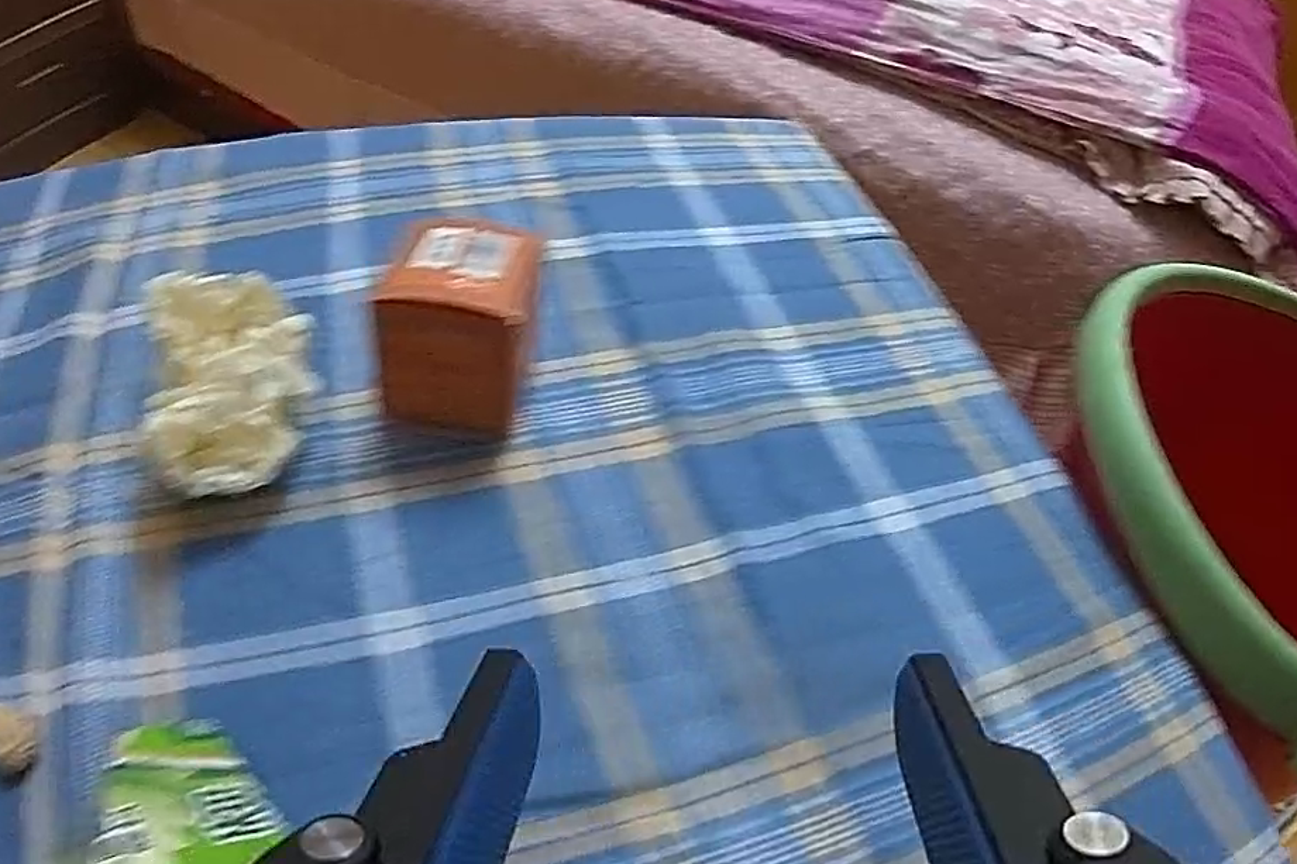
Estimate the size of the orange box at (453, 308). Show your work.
True size: about 6.4 cm
Opposite edges: (433, 429), (468, 220)
Size in pixels = sqrt((468 - 433)^2 + (429 - 220)^2) = 212 px
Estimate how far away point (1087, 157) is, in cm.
67.9
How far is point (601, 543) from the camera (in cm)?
24.4
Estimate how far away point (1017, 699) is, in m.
0.231
